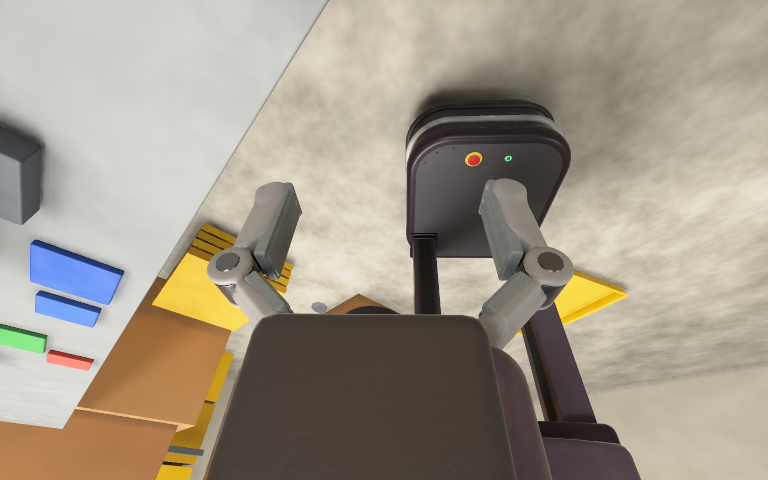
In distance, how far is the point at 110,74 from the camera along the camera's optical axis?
187 mm

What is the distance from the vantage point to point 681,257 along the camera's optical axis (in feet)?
5.26

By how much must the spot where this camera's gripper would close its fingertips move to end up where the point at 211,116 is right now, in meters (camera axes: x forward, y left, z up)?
(0.085, 0.116, 0.064)

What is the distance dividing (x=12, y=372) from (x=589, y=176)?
1845 millimetres

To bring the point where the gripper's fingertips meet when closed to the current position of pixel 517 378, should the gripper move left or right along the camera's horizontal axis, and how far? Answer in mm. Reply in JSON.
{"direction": "right", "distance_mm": 22}

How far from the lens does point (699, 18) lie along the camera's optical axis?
839 mm

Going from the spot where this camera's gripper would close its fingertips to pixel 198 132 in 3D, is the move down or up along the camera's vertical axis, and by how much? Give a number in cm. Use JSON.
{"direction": "up", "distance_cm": 5.7}

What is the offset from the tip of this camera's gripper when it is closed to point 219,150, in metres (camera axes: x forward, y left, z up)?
(0.105, 0.121, 0.048)

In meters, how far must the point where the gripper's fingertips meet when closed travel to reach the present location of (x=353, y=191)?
1.26

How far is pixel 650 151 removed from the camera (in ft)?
3.77

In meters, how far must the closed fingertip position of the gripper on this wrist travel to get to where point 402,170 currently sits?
1.18

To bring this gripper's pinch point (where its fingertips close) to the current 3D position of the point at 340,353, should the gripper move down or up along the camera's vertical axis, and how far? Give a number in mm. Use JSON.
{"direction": "down", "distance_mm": 31}

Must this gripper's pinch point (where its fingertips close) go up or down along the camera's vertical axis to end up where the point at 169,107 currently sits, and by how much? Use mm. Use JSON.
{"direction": "up", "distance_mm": 69}

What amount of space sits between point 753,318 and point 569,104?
2.30m

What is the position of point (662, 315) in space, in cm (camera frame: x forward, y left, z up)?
(206.4, -186.0, -50.4)

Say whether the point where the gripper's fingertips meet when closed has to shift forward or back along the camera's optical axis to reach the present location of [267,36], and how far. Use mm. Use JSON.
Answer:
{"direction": "forward", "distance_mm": 49}

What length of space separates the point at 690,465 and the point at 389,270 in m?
3.17

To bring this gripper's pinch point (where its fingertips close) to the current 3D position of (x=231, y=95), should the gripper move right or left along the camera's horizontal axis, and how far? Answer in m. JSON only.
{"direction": "left", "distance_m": 0.097}

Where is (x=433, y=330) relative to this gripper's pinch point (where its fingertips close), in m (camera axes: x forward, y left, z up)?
(-0.080, -0.004, -0.029)

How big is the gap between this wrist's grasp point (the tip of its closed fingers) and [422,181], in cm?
86.8
